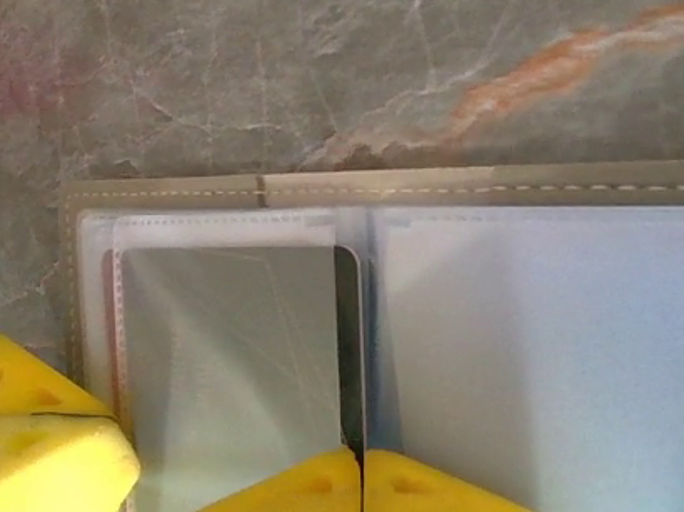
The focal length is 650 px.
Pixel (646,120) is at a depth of 7.3 centimetres.
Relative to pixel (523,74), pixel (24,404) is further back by 3.4 centimetres.
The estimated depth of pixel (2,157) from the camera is 17.4 centimetres.
